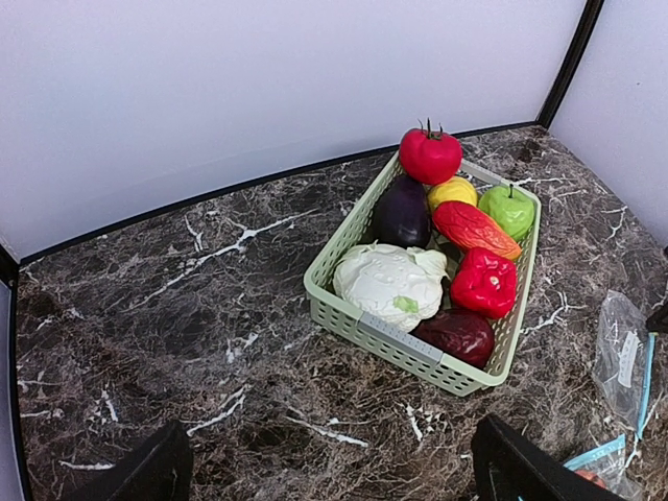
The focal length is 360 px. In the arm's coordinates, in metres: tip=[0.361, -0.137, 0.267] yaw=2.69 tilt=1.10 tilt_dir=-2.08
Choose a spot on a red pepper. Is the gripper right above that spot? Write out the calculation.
Red pepper: at (483, 287)
Where the gripper would land: (306, 480)
Error right in the image ≈ 0.174 m
Error up in the image ≈ 0.169 m
Image right, in the arm's axes = (cos(yaw), sin(yaw)) = (cos(2.69), sin(2.69)) = (-0.900, 0.436)
Image up, in the arm's axes = (-sin(yaw), cos(yaw)) = (-0.436, -0.900)
Move = error right × image right + error up × image up = 0.174 × (-0.900, 0.436) + 0.169 × (-0.436, -0.900) = (-0.230, -0.076) m
Target = tip + move = (0.361, -0.137) + (-0.230, -0.076) = (0.131, -0.213) m
Length of the move = √((-0.230)² + (-0.076)²) = 0.242 m
Lined up (within 0.02 m)? 0.242 ≥ 0.02, so no
